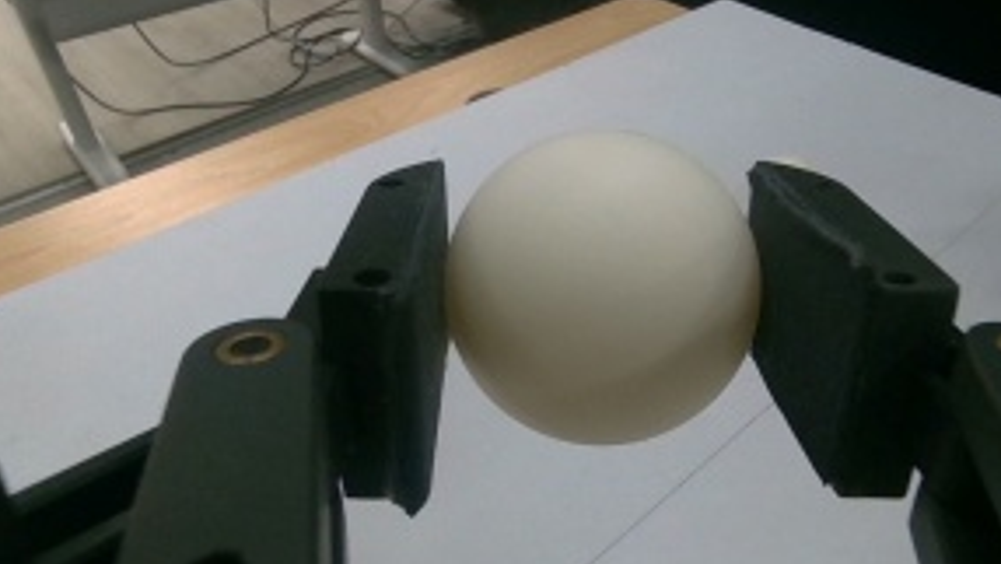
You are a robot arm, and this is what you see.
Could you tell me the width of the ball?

My estimate is 4.3 cm.

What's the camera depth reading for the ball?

The ball sits about 9.9 cm away.

